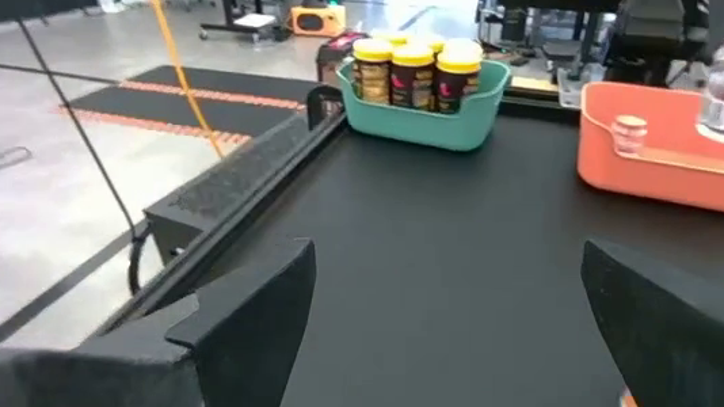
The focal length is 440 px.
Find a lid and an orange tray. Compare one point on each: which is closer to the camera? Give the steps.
Lid: pixel (373, 49), depth ≈ 53.9 cm
Orange tray: pixel (690, 170), depth ≈ 42.9 cm
Compare the depths: 42.9 < 53.9
Closer: orange tray
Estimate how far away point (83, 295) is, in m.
1.475
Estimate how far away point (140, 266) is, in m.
1.485
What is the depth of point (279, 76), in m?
3.257
